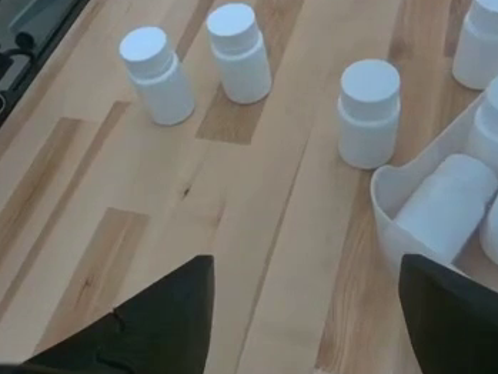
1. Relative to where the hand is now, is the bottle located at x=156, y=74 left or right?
Left.
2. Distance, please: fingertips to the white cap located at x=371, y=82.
20.0 centimetres.
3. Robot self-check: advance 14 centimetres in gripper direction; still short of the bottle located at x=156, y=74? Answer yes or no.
Yes.
